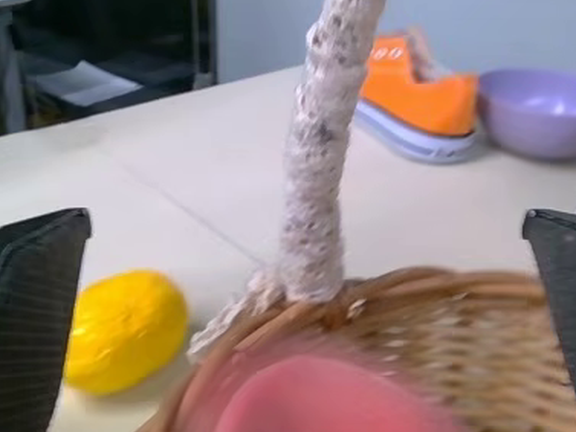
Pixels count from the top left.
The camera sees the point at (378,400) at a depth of 0.165 m.
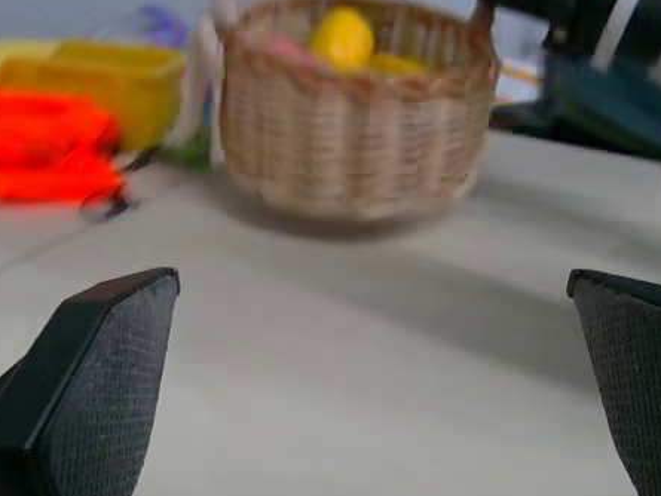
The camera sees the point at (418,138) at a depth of 0.369 m.
